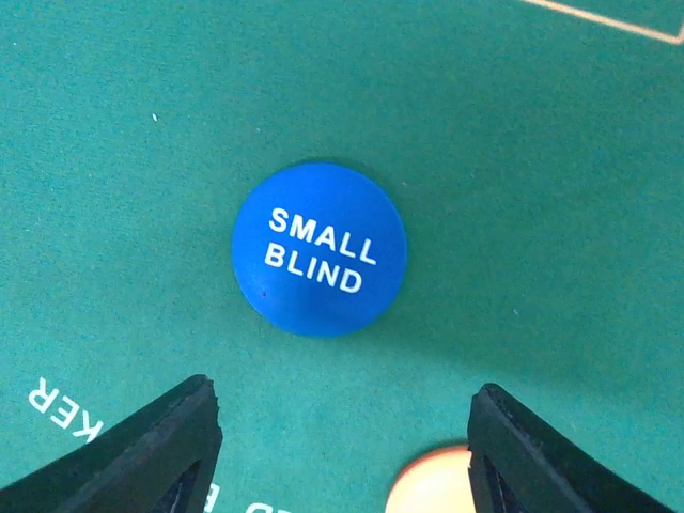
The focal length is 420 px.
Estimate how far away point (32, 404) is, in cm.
13.8
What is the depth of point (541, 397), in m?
0.117
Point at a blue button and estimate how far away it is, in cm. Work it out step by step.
Pixel: (319, 251)
Edges: (232, 249), (406, 249)
Apparent span = 406 - 232 = 174 px
True span ≈ 4.8 cm
Distance = focal length * true span / apparent span = 420 * 4.8 / 174 = 11.6 cm
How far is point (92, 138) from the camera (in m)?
0.121
